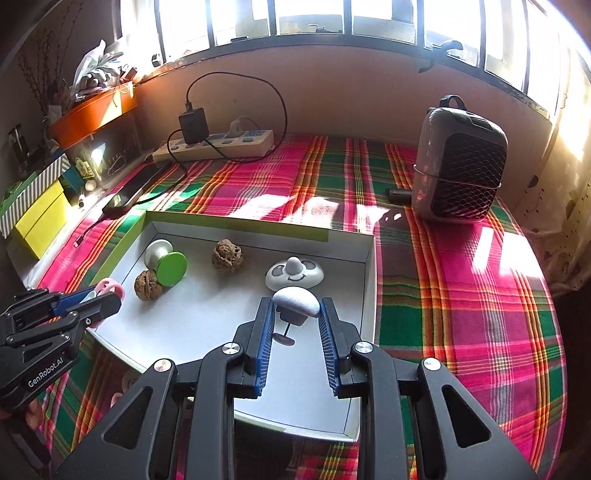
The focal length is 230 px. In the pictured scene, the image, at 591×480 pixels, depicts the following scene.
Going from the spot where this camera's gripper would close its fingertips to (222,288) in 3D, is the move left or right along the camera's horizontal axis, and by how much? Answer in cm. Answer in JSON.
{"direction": "left", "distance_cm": 6.3}

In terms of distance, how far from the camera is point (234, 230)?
0.203 meters

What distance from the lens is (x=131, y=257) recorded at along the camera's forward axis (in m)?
0.201

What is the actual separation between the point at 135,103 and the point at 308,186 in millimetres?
499

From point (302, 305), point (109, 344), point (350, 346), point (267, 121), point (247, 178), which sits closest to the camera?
point (350, 346)

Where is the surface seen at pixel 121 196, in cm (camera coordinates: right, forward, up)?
(-29.3, 29.7, 8.6)

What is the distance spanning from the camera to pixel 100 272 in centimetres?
16.0

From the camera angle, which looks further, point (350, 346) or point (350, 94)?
point (350, 94)

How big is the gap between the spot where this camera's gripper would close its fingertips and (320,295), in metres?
0.051

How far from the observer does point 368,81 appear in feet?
1.050

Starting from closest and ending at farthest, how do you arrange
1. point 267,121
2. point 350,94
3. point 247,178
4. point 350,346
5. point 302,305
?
point 350,346 → point 302,305 → point 247,178 → point 350,94 → point 267,121

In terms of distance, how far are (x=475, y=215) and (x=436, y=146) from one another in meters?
0.103

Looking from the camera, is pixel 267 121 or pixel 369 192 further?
pixel 267 121

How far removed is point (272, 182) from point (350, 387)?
27.5 centimetres

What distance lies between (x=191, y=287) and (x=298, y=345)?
0.353 ft

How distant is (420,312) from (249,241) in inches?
6.43

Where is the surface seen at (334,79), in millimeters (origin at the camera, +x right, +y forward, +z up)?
(75, 334, 313)

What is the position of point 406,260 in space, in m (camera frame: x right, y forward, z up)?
(0.108, 0.198, -0.012)

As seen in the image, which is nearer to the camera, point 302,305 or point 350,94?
point 302,305

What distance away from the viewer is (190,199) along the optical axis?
0.283 meters

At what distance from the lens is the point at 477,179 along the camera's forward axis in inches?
6.78

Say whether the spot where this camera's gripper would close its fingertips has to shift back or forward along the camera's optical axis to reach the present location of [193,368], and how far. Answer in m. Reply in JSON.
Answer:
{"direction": "back", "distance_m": 0.060}

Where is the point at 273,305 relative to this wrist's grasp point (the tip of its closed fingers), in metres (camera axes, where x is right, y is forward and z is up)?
(-0.011, -0.016, 0.007)

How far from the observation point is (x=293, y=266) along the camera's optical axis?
6.52 inches

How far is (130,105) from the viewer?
357 mm

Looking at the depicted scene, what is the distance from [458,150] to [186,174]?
387 mm

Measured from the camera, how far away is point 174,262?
0.180m
